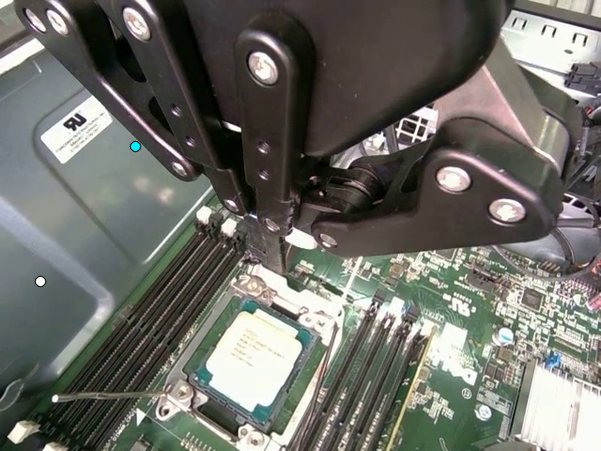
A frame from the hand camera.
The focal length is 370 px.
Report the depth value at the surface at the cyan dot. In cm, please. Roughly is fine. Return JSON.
{"value_cm": 19}
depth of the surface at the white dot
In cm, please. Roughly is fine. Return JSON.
{"value_cm": 18}
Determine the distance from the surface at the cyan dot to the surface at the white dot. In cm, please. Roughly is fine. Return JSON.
{"value_cm": 8}
